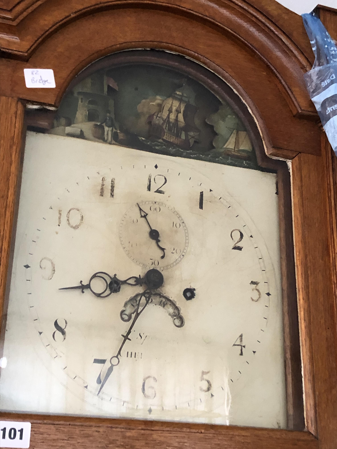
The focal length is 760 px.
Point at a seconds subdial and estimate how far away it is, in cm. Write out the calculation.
Location: (147, 242)
Edge pixels: (128, 210), (180, 260)
Apparent span = √((180 − 128)² + (260 − 210)²) = 72 px
Real span ≈ 8.1 cm
Distance from the camera = focal length × real span / apparent span = 760 × 8.1 / 72 = 85.5 cm
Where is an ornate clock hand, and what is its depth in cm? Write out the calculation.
Location: (152, 285)
Edge pixels: (98, 394), (157, 270)
Apparent span = √((157 − 98)² + (394 − 270)²) = 137 px
Real span ≈ 15.2 cm
Distance from the camera = focal length × real span / apparent span = 760 × 15.2 / 137 = 84.3 cm
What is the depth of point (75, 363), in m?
0.780
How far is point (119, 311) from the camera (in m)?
0.812
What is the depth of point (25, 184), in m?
0.818
